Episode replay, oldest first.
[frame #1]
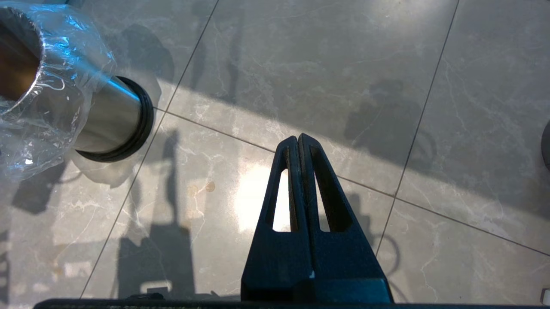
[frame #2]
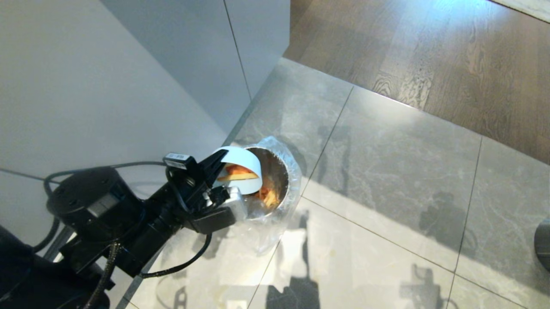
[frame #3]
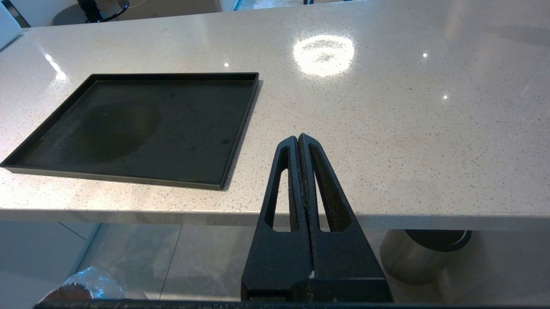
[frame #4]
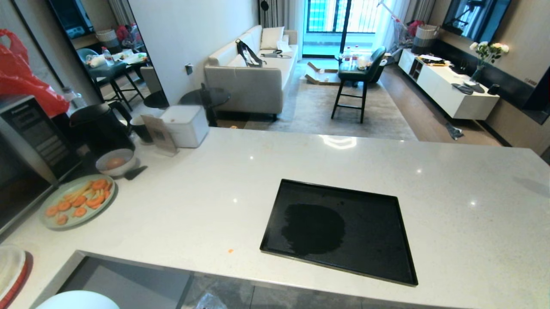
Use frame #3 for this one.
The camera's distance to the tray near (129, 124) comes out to 456 mm.
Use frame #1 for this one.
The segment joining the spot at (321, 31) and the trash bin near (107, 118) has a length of 530 mm.
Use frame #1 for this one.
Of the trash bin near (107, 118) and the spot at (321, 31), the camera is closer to the trash bin near (107, 118).
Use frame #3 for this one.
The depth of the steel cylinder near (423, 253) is 816 mm.
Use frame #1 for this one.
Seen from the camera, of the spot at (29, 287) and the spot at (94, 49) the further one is the spot at (29, 287).
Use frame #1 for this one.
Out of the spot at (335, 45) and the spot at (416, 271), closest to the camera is the spot at (416, 271).
